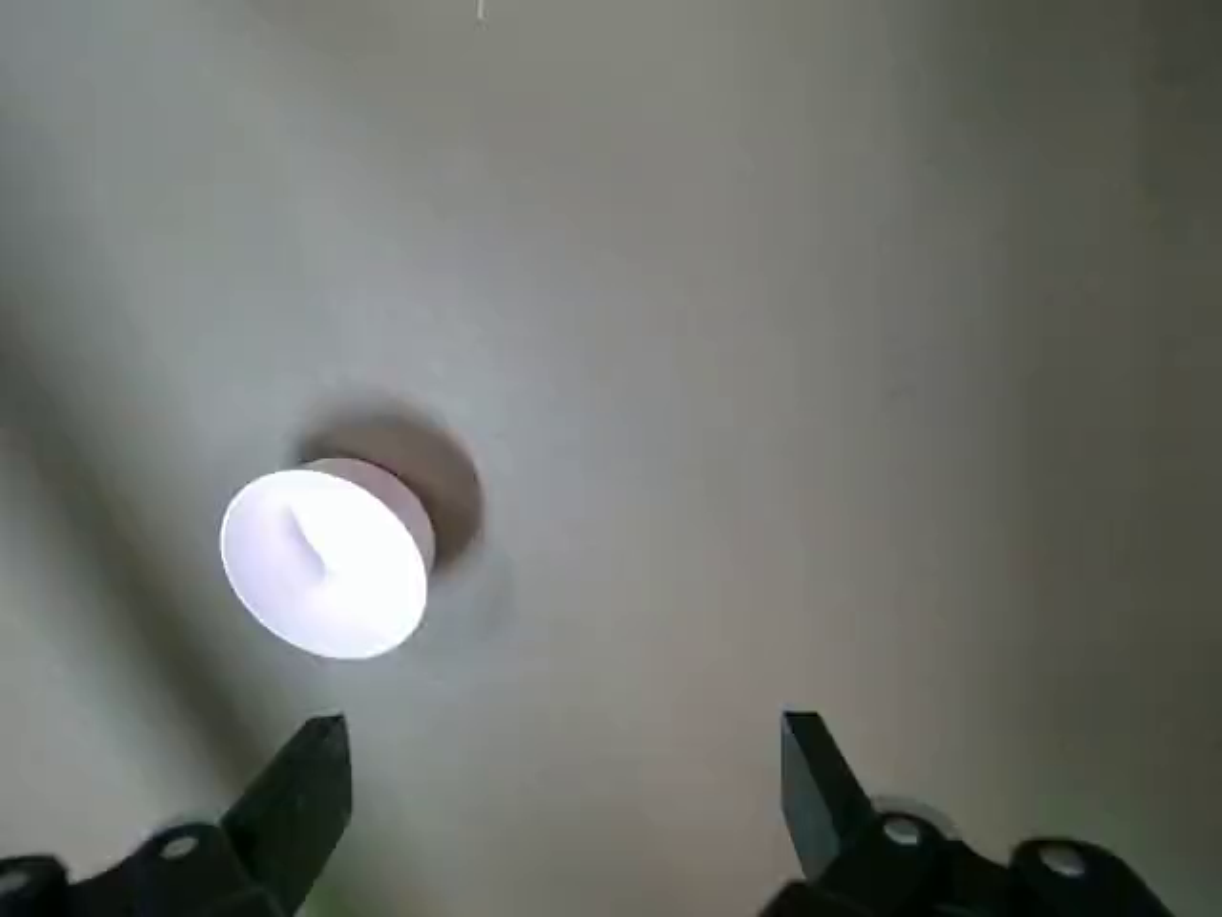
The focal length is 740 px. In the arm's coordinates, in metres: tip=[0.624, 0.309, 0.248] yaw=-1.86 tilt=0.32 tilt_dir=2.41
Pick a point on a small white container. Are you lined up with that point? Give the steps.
Small white container: at (325, 539)
Spot straight below the gripper: (666, 380)
Gap right in the image ≈ -0.190 m
Gap up in the image ≈ -0.093 m
Image right, in the arm's axes = (cos(yaw), sin(yaw)) = (cos(-1.86), sin(-1.86)) = (-0.285, -0.958)
Image up, in the arm's axes = (-sin(yaw), cos(yaw)) = (0.958, -0.285)
Move = gap right * image right + gap up * image up = -0.190 * (-0.285, -0.958) + (-0.093) * (0.958, -0.285) = (-0.035, 0.209) m
Goal = tip + move = (0.624, 0.309) + (-0.035, 0.209) = (0.589, 0.518) m
Distance to move = sqrt((-0.035)^2 + 0.209^2) = 0.212 m
Lined up (within 0.02 m)? 0.212 >= 0.02, so no
